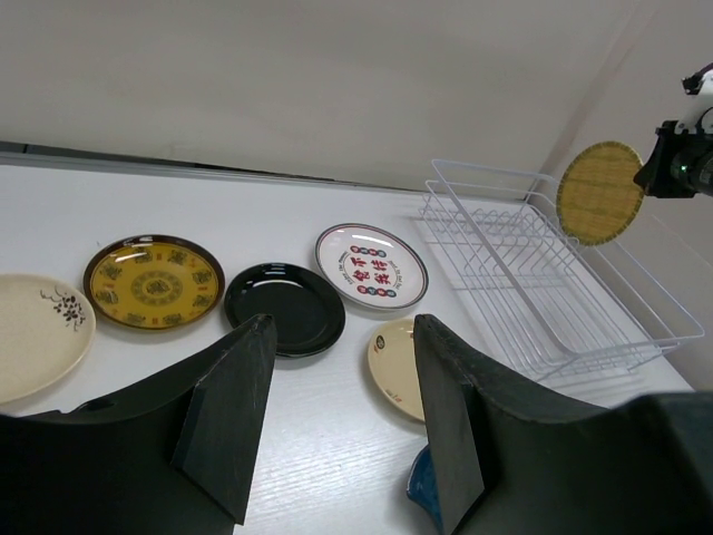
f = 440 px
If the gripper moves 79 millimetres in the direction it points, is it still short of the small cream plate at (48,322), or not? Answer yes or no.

yes

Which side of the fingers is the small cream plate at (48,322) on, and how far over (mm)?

305 millimetres left

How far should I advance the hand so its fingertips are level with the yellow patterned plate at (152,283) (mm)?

230 millimetres

